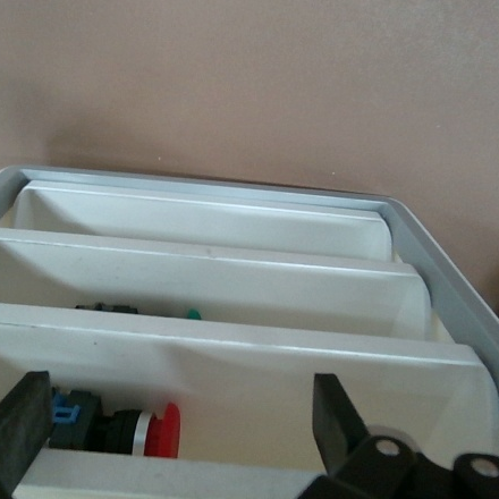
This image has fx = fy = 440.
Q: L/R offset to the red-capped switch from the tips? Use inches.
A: Probably 1.1 inches to the left.
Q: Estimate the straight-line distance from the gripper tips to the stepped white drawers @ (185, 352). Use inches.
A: About 1.0 inches from the stepped white drawers.
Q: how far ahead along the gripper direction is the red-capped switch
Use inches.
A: 1.2 inches ahead.
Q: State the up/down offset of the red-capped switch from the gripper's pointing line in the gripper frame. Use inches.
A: 1.2 inches down in the wrist view.
